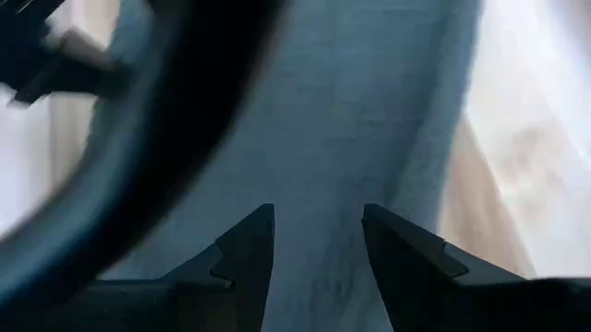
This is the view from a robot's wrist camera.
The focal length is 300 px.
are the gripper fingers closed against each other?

No, there's a clear gap between the two fingers.

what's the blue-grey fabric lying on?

It looks to be lying on a pale, wood-like surface.

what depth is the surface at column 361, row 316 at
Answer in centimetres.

14 cm.

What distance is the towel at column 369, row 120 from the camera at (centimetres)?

17 cm.

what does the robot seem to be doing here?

It seems to be reaching toward a piece of fabric, maybe to grasp or fold it, though the photo doesn't make the exact task clear.

